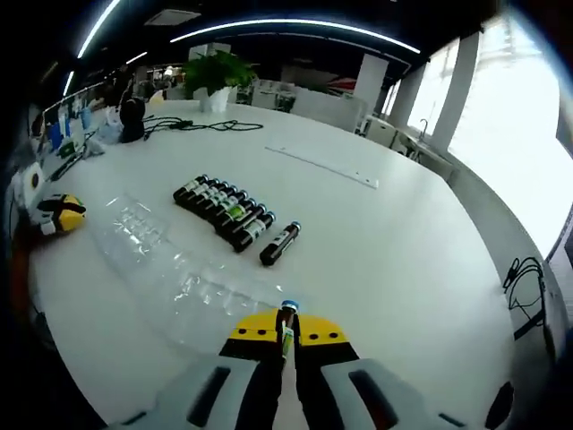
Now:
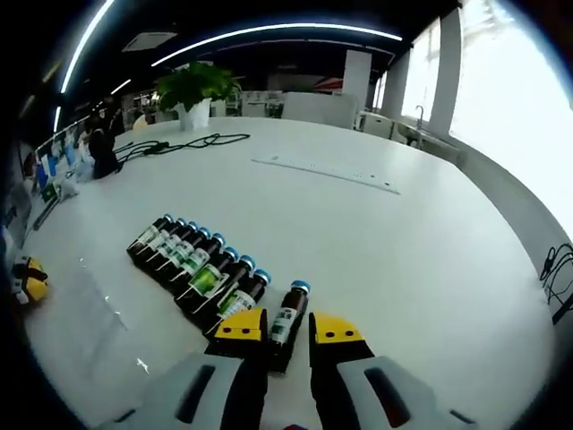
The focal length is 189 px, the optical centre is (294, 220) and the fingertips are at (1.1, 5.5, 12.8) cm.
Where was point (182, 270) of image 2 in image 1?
[221, 208]
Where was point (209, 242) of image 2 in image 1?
[238, 194]
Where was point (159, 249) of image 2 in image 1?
[202, 194]
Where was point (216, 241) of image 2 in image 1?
[242, 194]
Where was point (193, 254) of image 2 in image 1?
[227, 199]
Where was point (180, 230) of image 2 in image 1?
[216, 185]
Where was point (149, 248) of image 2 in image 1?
[195, 193]
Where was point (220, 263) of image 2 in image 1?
[246, 205]
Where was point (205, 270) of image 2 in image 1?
[236, 207]
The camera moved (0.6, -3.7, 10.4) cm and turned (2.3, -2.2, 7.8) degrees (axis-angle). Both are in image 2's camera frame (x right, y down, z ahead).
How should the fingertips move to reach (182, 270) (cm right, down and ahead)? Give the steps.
In image 1: (221, 208)
Lens distortion: too large to triangulate
Depth by eye ≈ 13.4 cm
Right of the camera ≈ -9.3 cm
Down from the camera ≈ 4.2 cm
Offset = (right, down, depth) - fingertips = (-9.3, 4.2, 13.4) - (1.1, 5.5, 12.8) = (-10.4, -1.3, 0.6) cm
Between the fingers? no
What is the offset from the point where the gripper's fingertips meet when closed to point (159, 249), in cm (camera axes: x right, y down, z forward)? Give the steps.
In image 1: (202, 194)
Lens distortion: too large to triangulate
Depth by eye ≈ 14.6 cm
Right of the camera ≈ -12.8 cm
Down from the camera ≈ 2.8 cm
Offset = (right, down, depth) - fingertips = (-12.8, 2.8, 14.6) - (1.1, 5.5, 12.8) = (-13.9, -2.7, 1.8) cm
Between the fingers? no
